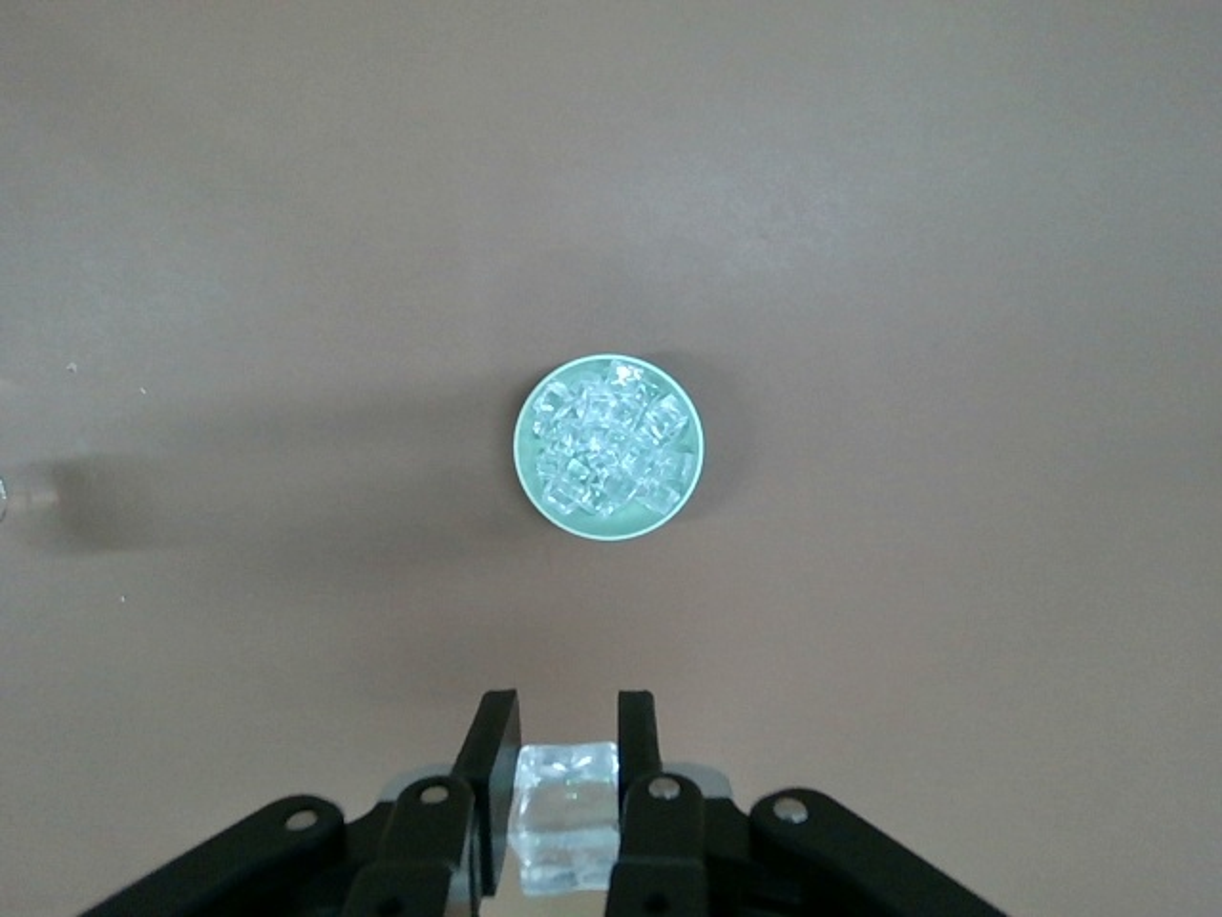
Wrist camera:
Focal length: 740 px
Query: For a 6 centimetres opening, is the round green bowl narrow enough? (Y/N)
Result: N
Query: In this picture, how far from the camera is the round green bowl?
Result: Around 54.4 centimetres
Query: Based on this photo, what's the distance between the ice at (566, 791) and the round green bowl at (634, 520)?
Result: Around 40.4 centimetres
